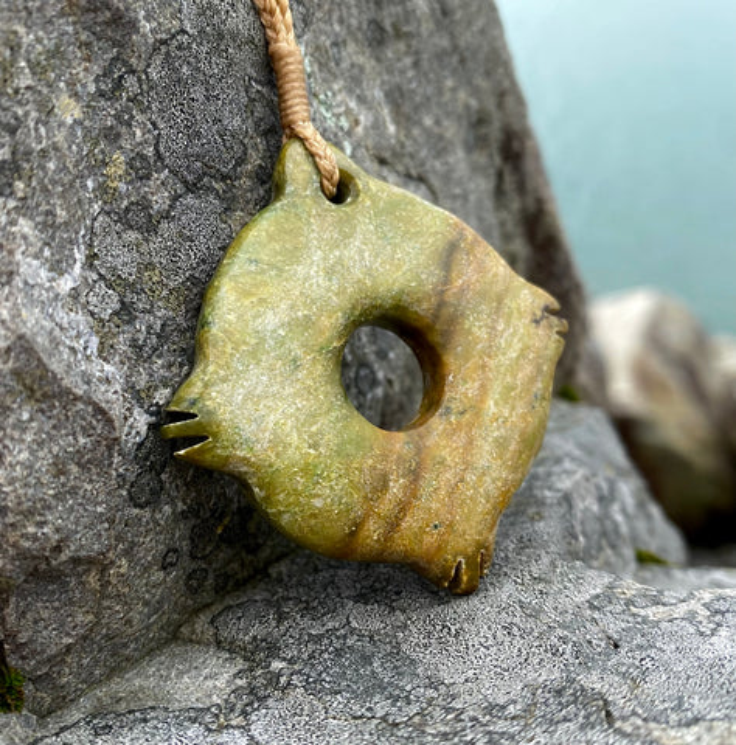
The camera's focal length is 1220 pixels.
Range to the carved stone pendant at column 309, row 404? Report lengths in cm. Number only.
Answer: 14.3
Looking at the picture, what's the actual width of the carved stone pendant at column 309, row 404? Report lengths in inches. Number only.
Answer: 1.9
